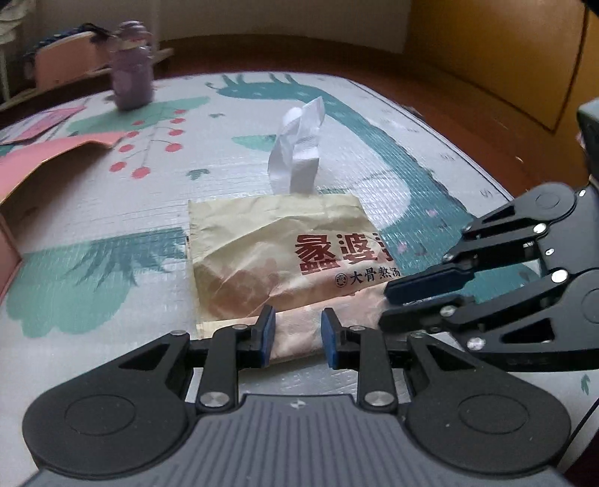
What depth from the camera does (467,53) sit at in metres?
0.874

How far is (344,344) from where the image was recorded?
0.345 ft

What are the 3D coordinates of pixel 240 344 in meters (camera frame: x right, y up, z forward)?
(-0.022, -0.036, 0.101)

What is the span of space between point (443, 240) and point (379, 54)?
152.6cm

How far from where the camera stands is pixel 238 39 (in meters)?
1.077

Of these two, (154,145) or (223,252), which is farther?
(154,145)

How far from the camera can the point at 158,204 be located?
9.48 inches

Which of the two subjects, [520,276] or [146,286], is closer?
[146,286]

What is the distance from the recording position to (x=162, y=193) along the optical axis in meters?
0.254

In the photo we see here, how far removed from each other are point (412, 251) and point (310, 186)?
0.107 m

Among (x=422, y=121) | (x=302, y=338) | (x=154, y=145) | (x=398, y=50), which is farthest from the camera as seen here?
(x=398, y=50)

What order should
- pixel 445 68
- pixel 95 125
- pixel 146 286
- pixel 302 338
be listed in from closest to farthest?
pixel 302 338
pixel 146 286
pixel 95 125
pixel 445 68

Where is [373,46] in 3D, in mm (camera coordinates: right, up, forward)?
(434, 1140, 1236)

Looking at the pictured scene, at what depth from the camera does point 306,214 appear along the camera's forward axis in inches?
8.19

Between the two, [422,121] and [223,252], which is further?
[422,121]

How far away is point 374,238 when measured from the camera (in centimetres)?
21.3

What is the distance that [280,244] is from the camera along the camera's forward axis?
0.189 m

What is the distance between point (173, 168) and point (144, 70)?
322 millimetres

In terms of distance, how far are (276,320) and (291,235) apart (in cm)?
6.3

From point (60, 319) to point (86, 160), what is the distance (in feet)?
0.839

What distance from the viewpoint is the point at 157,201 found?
24.5cm

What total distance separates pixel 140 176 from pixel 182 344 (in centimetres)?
25.4

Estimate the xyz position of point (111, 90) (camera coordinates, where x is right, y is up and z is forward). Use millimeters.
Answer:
(-521, 445, 564)
